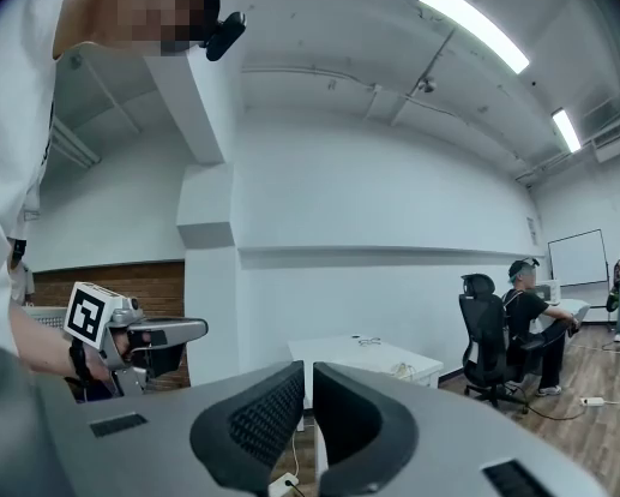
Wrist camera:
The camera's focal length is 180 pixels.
The depth at the bag located at (407, 371) is 1.9 ft.
The actual distance between the bag located at (407, 371) and the point at (389, 253) is close to 4.2 ft.
Of the point at (372, 366) and the point at (350, 319), nearest the camera position is the point at (372, 366).
The point at (389, 253) appears at a camera distance of 5.6 ft.
In the real scene, the point at (251, 203) and the point at (427, 173) are separated by 6.5 ft, point to point.
The point at (344, 211) lies at a distance from the point at (175, 162) of about 5.5 ft.
